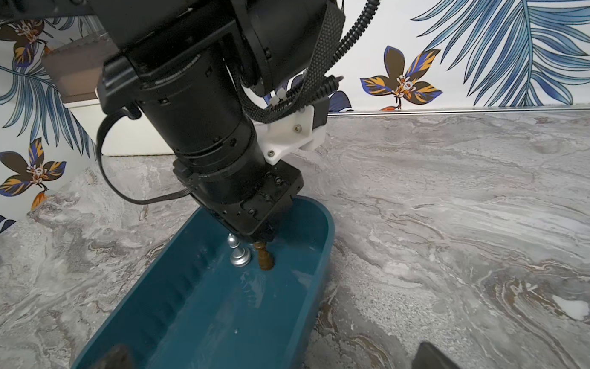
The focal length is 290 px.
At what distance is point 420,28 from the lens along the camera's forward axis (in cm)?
47.6

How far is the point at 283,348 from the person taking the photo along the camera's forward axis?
0.25 metres

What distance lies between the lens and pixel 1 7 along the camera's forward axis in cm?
12.3

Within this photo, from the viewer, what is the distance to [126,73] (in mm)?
149

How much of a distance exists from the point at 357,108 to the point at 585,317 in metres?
0.44

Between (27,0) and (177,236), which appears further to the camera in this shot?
(177,236)

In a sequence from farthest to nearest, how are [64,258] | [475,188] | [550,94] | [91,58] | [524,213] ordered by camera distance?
[91,58] → [550,94] → [64,258] → [475,188] → [524,213]

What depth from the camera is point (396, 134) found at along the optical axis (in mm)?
493

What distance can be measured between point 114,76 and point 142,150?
50.3 cm

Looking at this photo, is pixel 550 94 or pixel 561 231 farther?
pixel 550 94

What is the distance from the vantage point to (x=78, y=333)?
303 mm

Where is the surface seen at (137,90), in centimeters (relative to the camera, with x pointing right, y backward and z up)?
(-8.6, -15.3, 4.8)

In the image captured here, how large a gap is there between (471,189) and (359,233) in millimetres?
149

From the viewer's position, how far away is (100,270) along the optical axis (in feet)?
1.22

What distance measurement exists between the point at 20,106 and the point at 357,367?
78.3cm

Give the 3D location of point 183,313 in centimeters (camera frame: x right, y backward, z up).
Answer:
(-12.1, -29.5, -13.0)

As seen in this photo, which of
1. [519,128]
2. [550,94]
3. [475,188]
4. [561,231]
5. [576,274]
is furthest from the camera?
[550,94]

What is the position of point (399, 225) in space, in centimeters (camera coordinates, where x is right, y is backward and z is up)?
(12.1, -34.2, -4.5)

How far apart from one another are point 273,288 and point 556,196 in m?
0.33

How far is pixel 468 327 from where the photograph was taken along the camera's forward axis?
0.25 meters

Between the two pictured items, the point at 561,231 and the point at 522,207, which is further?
the point at 522,207

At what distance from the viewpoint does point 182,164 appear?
215 mm

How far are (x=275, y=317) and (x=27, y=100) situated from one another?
0.71 m
